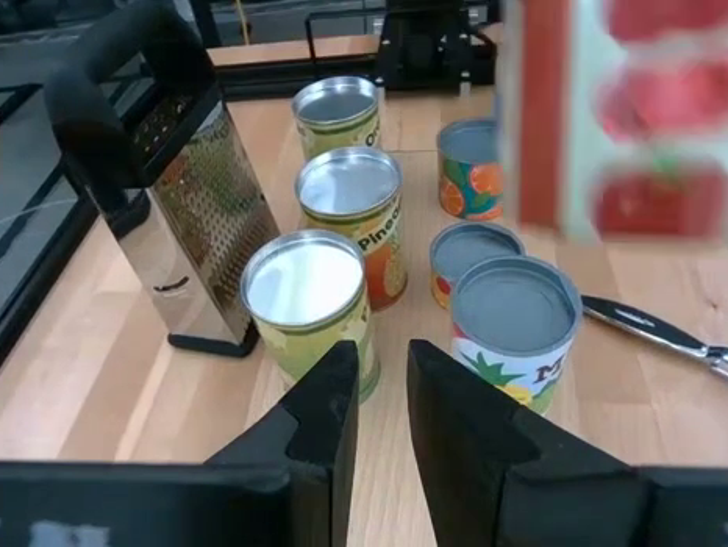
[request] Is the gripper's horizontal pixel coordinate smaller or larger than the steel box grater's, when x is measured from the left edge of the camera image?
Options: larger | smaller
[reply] larger
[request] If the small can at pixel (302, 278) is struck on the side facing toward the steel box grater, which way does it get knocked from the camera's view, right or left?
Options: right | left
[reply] right
